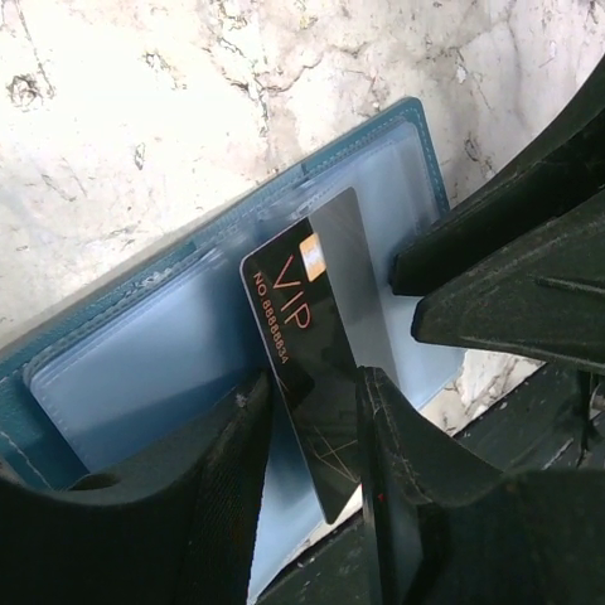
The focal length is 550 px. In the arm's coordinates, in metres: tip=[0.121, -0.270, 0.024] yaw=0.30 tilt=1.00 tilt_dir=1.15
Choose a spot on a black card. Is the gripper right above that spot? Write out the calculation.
Black card: pixel (285, 267)
Going straight down, the gripper lands at: (310, 376)
Error right in the image ≈ -0.007 m
Error up in the image ≈ 0.031 m
Image right, in the arm's axes = (cos(yaw), sin(yaw)) = (cos(0.30), sin(0.30)) = (0.955, 0.296)
Image up, in the arm's axes = (-sin(yaw), cos(yaw)) = (-0.296, 0.955)
Move = error right × image right + error up × image up = -0.007 × (0.955, 0.296) + 0.031 × (-0.296, 0.955) = (-0.016, 0.028) m
New position = tip + move = (0.121, -0.270) + (-0.016, 0.028) = (0.105, -0.242) m
Distance to move = √((-0.016)² + 0.028²) = 0.032 m
Lined up (within 0.02 m)? 0.032 ≥ 0.02, so no
